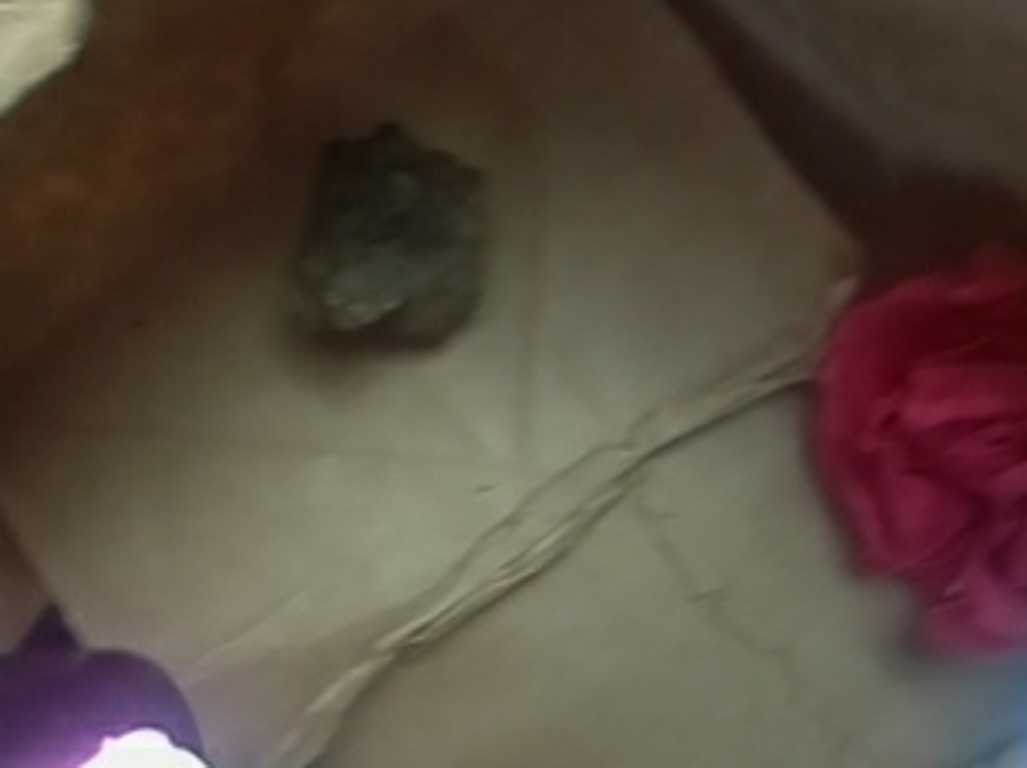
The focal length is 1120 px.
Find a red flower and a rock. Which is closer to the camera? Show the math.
Red flower: at (1011, 449), depth: about 16.7 cm
Rock: at (392, 230), depth: about 18.9 cm
Comparison: 16.7 < 18.9
Closer: red flower
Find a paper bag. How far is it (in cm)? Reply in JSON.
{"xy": [560, 523], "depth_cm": 20.7}
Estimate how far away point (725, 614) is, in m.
0.21
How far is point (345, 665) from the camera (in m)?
0.20
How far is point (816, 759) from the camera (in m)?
0.21
